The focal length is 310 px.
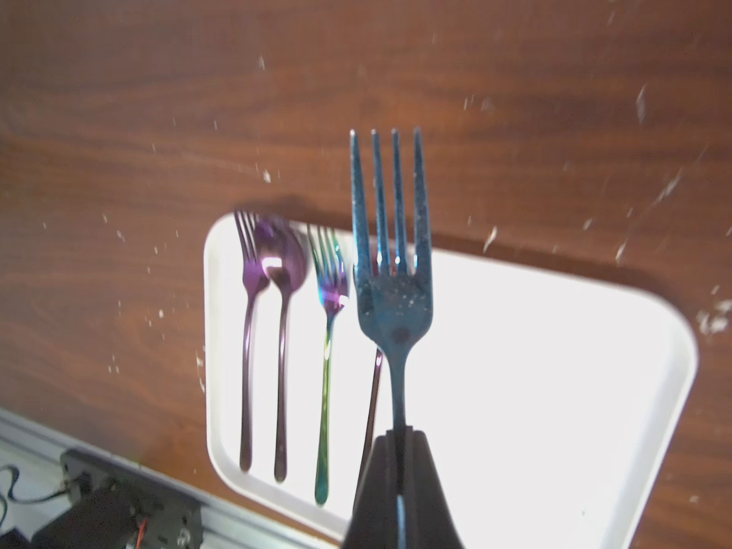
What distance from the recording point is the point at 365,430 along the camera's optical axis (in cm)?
23.0

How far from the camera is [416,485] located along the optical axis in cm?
6.9

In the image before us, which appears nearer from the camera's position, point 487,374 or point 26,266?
point 487,374

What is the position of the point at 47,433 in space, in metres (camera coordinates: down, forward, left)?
(0.191, 0.422, 0.409)

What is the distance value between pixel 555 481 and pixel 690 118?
0.652 feet

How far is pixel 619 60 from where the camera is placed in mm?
141

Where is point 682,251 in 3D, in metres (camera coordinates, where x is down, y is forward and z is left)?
(-0.011, 0.144, -0.158)

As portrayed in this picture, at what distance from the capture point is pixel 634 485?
167 millimetres

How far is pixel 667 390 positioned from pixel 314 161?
239 millimetres

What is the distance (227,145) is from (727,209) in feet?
0.97

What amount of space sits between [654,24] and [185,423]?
436 mm

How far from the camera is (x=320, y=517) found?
0.26 metres

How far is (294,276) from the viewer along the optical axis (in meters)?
0.22

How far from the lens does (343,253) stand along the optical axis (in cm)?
20.5

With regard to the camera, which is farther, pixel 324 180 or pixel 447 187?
pixel 324 180

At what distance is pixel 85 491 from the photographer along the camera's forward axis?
1.274ft

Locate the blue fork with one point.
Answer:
(392, 295)

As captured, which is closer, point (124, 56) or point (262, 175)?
point (262, 175)
